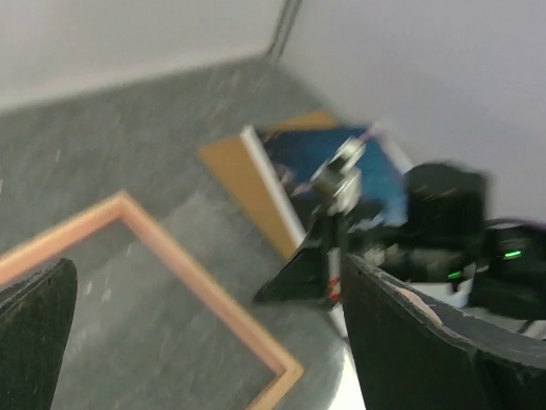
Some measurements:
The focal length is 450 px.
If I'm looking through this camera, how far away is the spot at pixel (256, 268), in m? 0.623 m.
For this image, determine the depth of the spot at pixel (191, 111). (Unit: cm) 80.1 cm.
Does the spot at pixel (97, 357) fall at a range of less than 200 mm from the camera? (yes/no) No.
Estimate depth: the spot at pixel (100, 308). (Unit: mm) 514 mm.
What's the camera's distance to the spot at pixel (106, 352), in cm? 48.4 cm.
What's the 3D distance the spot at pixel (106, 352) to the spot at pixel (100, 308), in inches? 2.2 in.
